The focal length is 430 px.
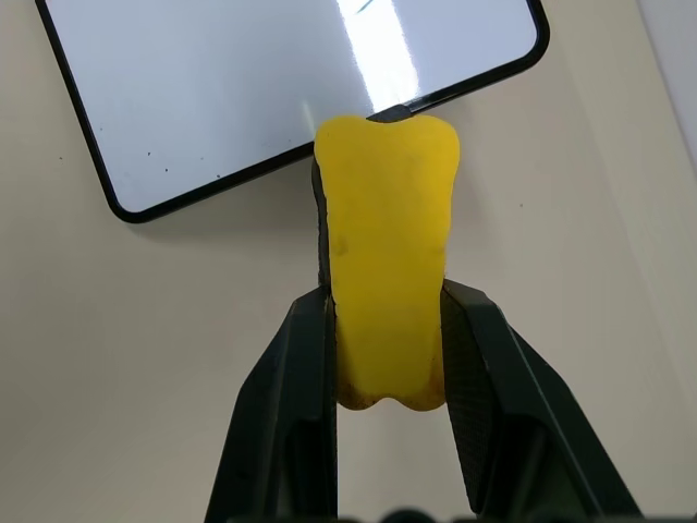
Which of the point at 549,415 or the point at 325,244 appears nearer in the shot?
the point at 549,415

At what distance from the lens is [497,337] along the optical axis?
0.07 m

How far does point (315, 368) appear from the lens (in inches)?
2.66

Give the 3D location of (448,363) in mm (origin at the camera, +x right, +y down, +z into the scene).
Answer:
(20, 20, 83)

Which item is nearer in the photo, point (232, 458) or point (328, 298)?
point (232, 458)

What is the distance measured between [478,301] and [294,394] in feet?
0.13

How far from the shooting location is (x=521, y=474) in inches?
2.58

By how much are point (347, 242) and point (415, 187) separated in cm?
1.8

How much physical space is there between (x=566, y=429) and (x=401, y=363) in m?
0.03

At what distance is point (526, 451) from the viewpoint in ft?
0.21

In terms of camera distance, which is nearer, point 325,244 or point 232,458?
point 232,458

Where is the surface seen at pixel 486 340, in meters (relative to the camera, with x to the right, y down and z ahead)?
(0.024, 0.013, 0.071)

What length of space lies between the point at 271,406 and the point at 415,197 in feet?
0.17

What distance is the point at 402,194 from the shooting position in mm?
89

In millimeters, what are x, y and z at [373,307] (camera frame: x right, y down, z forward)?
(6, 9, 86)

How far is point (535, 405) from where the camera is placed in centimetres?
6.3

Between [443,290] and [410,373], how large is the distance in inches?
0.72

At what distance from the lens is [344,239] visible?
0.288 ft

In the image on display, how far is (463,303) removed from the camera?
7.9 cm

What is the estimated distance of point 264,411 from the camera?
6.4 cm
